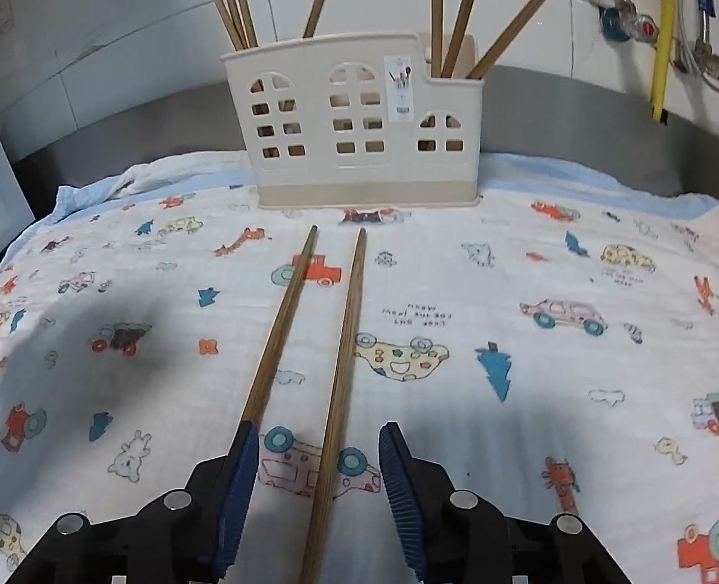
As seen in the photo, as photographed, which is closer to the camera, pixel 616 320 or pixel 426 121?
pixel 616 320

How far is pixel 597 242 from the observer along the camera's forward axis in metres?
0.252

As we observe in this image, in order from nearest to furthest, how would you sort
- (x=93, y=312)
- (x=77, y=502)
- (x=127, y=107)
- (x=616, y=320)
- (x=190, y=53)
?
(x=77, y=502) < (x=616, y=320) < (x=93, y=312) < (x=190, y=53) < (x=127, y=107)

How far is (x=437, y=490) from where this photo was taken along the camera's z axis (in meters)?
0.079

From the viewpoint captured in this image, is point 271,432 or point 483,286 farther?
point 483,286

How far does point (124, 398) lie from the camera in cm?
16.2

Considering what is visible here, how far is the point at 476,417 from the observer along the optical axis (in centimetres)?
14.6

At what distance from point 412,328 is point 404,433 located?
0.061m

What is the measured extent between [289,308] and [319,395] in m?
0.063

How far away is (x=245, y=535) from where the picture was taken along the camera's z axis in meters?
0.111

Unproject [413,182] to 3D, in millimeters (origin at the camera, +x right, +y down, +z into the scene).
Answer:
(44, -88, 286)

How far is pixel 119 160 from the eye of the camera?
40.6 cm

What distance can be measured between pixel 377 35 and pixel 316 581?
297 mm

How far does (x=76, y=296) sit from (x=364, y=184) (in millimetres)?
256

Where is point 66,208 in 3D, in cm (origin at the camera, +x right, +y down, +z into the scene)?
(-41.3, -13.8, 40.0)

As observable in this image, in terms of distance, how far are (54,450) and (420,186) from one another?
311 mm

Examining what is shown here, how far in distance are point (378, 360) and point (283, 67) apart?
0.214 metres

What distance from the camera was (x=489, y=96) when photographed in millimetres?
337

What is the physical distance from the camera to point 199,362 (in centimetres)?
18.0

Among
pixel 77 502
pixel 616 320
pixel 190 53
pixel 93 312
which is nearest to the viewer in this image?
pixel 77 502

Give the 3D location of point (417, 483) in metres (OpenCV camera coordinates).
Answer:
(0.015, 0.046, 0.081)

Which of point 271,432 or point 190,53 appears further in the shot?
point 190,53

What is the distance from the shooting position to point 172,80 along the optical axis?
0.365m
